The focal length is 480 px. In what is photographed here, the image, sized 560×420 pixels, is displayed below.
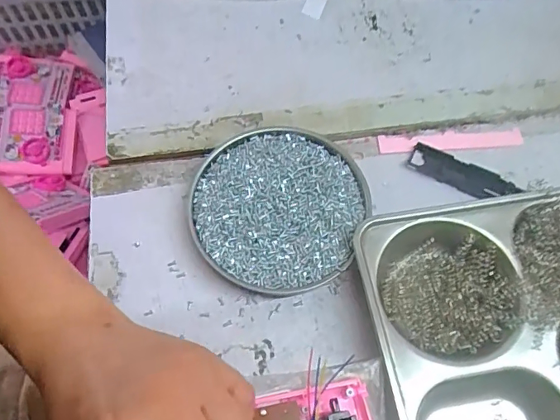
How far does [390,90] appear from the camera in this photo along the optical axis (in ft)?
1.395

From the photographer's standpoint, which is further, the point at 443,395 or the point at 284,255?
the point at 284,255

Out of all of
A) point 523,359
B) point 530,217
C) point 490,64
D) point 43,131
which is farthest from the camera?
point 43,131

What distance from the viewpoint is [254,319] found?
34.7cm

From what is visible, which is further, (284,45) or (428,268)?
(284,45)

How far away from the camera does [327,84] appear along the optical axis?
42.6cm

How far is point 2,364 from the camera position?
0.401 meters

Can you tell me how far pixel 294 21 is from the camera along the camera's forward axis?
1.504ft

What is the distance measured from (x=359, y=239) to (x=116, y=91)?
0.817 ft

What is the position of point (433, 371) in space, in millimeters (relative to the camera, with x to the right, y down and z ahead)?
(99, 104, 307)

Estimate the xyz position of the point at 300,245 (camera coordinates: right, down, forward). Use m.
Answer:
(0.015, 0.026, 0.352)

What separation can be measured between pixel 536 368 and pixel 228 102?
0.304 metres

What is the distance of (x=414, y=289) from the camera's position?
1.114 feet

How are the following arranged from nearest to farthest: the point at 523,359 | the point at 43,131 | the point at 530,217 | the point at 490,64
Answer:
1. the point at 523,359
2. the point at 530,217
3. the point at 490,64
4. the point at 43,131

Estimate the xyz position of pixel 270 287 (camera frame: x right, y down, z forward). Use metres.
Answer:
(-0.006, 0.055, 0.339)

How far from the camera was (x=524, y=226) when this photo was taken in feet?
1.131

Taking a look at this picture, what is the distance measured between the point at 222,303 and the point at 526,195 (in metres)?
0.236

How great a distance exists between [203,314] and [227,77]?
0.213 meters

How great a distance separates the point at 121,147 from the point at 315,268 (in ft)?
0.620

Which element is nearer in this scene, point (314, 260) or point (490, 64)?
point (314, 260)

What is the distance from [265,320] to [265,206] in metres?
0.084

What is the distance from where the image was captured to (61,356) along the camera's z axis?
0.817 feet

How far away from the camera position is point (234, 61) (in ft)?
1.442
